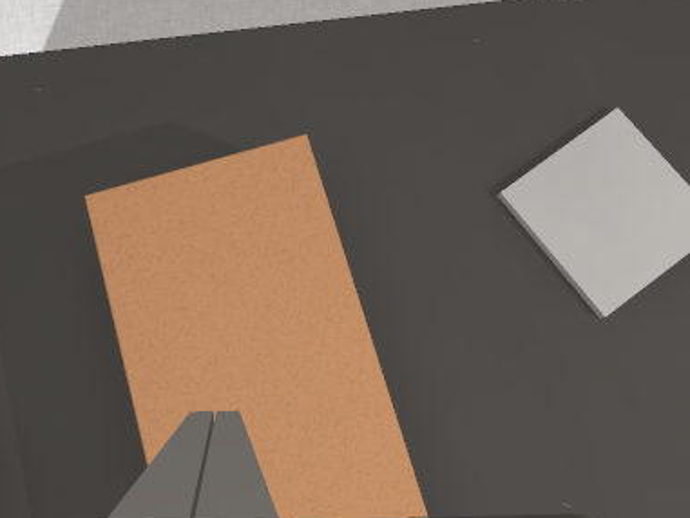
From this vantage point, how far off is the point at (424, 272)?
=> It's roughly 0.368 metres from the lens.
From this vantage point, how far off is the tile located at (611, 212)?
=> It's roughly 0.377 metres from the lens.
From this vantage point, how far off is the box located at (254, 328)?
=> It's roughly 0.295 metres from the lens.
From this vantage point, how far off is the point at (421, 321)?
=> It's roughly 0.362 metres from the lens.
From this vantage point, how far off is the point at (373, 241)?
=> It's roughly 0.369 metres from the lens.
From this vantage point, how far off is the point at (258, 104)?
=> It's roughly 0.381 metres from the lens.
